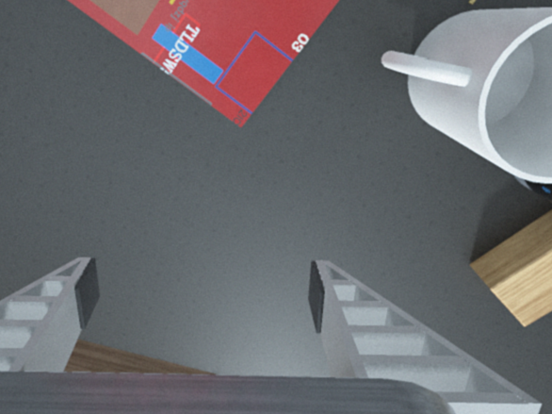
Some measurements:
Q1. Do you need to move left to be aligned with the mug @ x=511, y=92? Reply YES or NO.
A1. NO

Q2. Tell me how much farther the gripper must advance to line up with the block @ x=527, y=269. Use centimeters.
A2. 16.2

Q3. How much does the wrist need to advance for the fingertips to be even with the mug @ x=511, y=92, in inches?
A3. 7.8

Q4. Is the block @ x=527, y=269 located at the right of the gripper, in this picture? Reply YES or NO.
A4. YES

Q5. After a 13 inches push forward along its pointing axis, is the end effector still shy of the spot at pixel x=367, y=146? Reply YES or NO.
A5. NO

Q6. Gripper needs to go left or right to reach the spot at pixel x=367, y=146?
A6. right

